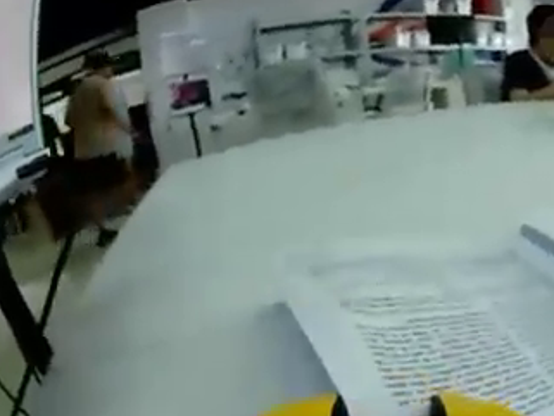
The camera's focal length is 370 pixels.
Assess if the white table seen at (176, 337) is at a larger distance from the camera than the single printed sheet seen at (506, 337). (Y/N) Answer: Y.
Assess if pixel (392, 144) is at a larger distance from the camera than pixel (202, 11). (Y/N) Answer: N.
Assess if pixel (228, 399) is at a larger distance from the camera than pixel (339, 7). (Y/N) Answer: N.
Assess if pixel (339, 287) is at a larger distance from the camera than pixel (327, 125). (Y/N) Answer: N.
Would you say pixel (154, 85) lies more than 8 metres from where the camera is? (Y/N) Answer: N.
